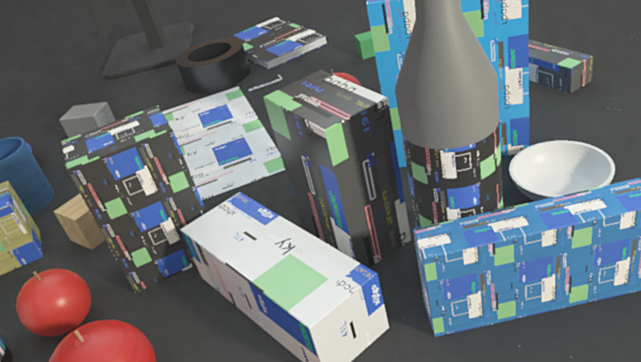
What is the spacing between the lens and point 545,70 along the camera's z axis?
2.525 ft

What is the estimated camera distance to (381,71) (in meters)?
0.628

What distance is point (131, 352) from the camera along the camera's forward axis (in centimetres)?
46.1

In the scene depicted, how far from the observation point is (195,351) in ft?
1.730

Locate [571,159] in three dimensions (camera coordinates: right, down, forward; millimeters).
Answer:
(264, -23, 615)

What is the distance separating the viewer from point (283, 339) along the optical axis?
49.9 centimetres

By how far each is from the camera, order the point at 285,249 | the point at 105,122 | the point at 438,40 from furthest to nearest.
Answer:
the point at 105,122, the point at 285,249, the point at 438,40

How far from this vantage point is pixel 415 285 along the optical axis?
0.534 meters

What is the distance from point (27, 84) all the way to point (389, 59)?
892mm

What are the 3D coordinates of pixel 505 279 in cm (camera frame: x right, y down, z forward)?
(14.4, 7.6, 45.2)

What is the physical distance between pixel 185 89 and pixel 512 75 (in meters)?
0.599

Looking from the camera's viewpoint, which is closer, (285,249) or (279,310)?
(279,310)

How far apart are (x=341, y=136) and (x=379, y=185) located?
7.2cm

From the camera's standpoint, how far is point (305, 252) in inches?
19.84

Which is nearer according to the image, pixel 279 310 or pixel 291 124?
pixel 279 310

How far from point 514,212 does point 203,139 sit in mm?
522

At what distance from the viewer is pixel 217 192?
2.413 ft
